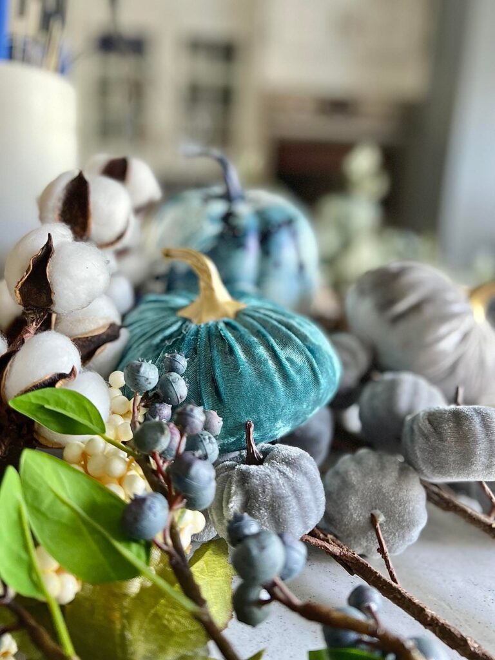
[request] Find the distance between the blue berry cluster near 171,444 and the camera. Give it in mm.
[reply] 301 millimeters.
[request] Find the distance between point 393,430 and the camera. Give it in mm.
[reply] 423 millimeters.
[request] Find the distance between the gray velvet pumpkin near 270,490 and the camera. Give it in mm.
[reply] 331 millimeters.
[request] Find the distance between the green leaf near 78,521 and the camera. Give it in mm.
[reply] 287 millimeters.
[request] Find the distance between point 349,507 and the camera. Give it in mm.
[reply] 367 millimeters.
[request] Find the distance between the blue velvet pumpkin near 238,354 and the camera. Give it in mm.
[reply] 367 millimeters.
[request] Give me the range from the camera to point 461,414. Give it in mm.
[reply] 364 millimeters.
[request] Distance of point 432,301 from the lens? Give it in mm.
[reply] 469 millimeters.
